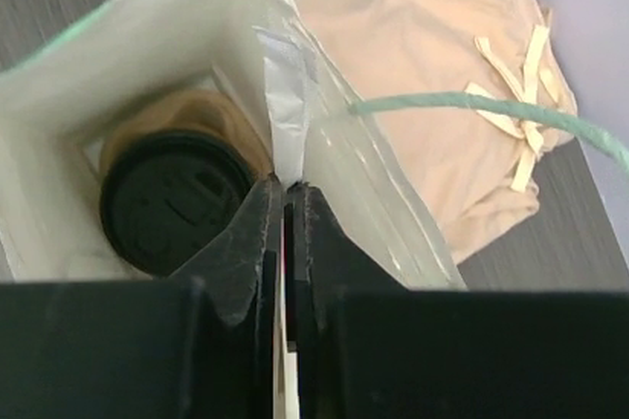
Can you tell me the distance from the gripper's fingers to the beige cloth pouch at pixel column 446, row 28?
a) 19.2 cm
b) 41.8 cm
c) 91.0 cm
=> b
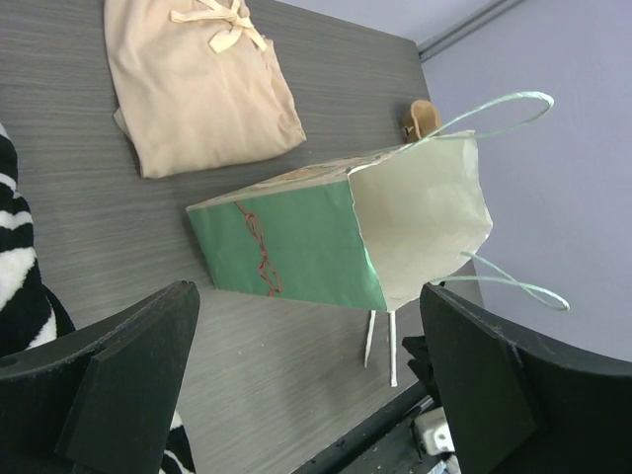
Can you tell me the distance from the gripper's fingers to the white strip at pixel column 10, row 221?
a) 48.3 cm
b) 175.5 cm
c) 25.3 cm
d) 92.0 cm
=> c
